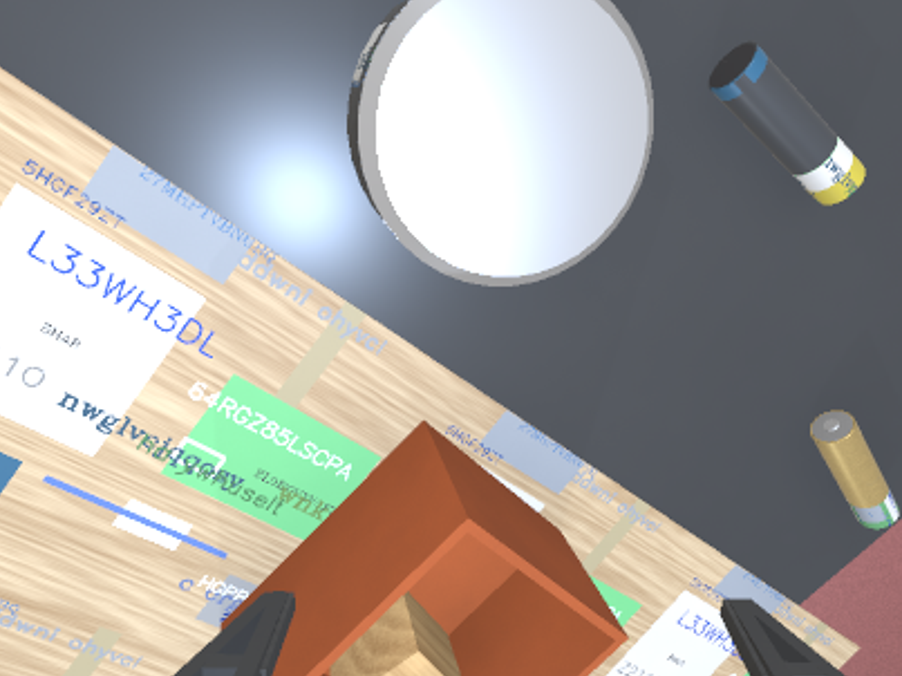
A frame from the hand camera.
You point straight at the bin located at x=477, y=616 after moving 1 centimeter to the left and 10 centimeters down.
Getting the fingertips onto the battery located at x=786, y=124 requires moving 10 centimeters to the right, 9 centimeters up and 12 centimeters forward.
The gap from the gripper tips to the can is around 12 centimeters.
Depth aside, aligning with pixel x=379, y=332 needs a move of 4 centimeters to the left and 3 centimeters up.
The hand-frame displacement from the fingertips to pixel x=276, y=39 is 6 centimeters to the left, 11 centimeters up and 10 centimeters forward.
